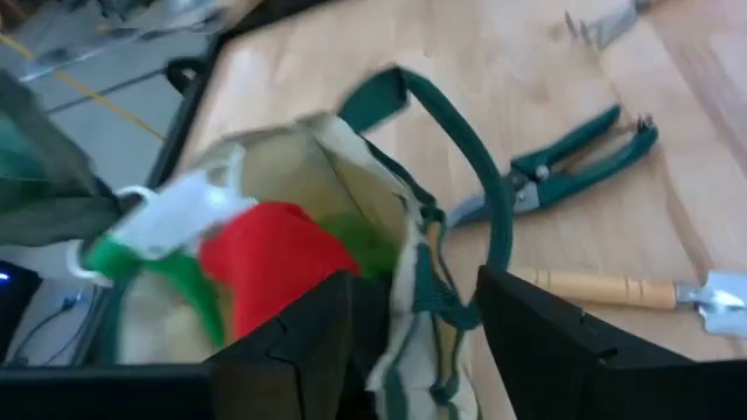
Q: To carry something from the red glove seen at column 271, row 256 over to the trowel seen at column 717, row 299, which direction in the camera image does the arm travel, right or left?
A: right
Q: Which sits closer to the frame's left border: the trowel seen at column 717, row 299 or the red glove seen at column 271, row 256?
A: the red glove
